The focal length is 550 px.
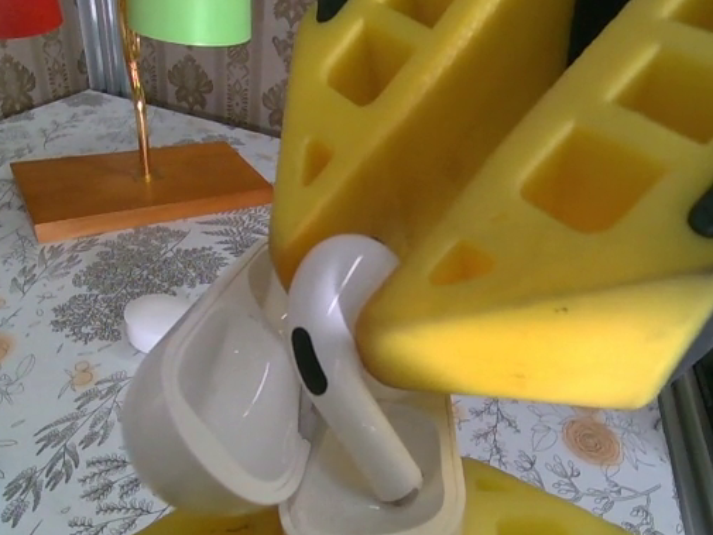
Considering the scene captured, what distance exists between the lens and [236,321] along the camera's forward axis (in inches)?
2.85

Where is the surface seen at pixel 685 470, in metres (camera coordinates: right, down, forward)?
(0.214, 0.132, 0.343)

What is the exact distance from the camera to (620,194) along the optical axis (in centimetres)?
5.5

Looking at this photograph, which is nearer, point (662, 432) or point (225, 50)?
point (662, 432)

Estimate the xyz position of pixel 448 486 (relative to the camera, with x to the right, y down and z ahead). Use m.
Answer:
(0.011, 0.025, 0.062)

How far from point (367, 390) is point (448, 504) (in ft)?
0.051

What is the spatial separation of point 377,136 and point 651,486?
0.351 metres

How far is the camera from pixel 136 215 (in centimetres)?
48.6

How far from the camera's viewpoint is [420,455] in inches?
2.60

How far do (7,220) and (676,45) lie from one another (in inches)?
20.87

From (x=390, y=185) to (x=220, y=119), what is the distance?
76.3cm

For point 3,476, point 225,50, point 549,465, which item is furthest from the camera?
point 225,50

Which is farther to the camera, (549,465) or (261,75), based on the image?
(261,75)

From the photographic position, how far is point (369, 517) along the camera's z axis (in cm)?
6.0

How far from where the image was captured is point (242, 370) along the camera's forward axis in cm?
6.7

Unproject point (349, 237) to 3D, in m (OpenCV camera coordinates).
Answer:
(-0.001, -0.003, 0.065)

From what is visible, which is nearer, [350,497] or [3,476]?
[350,497]

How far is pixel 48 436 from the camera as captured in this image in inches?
11.91

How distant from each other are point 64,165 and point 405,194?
54.2 cm

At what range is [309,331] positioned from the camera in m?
0.061

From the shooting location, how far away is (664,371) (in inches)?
2.40

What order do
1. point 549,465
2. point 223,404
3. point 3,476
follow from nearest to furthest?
point 223,404 < point 3,476 < point 549,465

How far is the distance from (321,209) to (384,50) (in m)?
0.024
